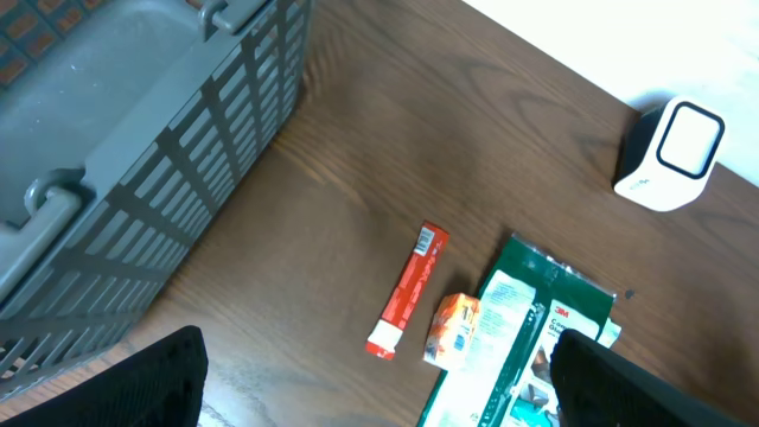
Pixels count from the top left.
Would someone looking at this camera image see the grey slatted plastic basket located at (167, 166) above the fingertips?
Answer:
Yes.
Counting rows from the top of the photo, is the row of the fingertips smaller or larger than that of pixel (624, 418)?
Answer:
Smaller.
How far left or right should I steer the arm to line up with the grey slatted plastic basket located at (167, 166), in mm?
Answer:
Left 123 millimeters.
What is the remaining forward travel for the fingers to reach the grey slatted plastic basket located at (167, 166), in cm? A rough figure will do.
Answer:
Around 14 centimeters.
